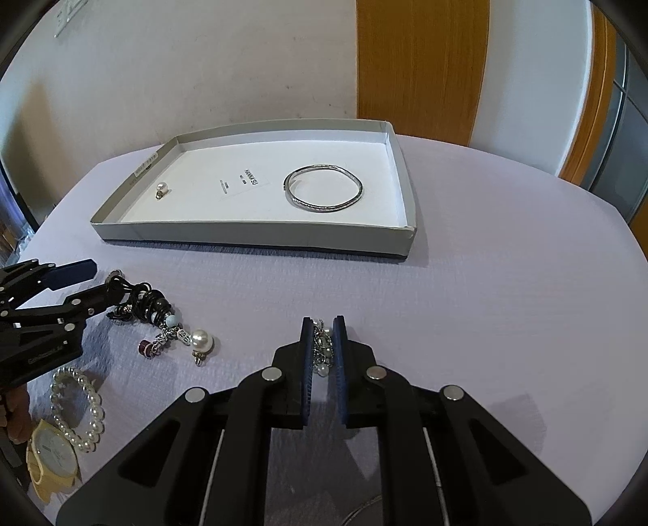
Operator: With pixel (478,291) as zero, what's the depth of pixel (141,269)? Report lengths in millimeters.
Robot: About 23 millimeters.
Operator: Give me the direct distance from pixel (238,193) to pixel (166,227). Report lengths in millimeters.
Robot: About 78 millimeters.
Operator: Of the two, pixel (326,429) and pixel (238,193), which one is farther back?
Robot: Pixel (238,193).
Operator: What depth does the camera see pixel (166,227) at? Report lengths in millimeters.
Robot: About 160 millimeters.
Operator: Is it the case that pixel (386,401) lies farther from the camera than pixel (331,200)? (yes/no)
Robot: No.
Operator: what is distance between pixel (326,429) and pixel (331,200)
Report lengths in millimeters.
Robot: About 165 millimeters.
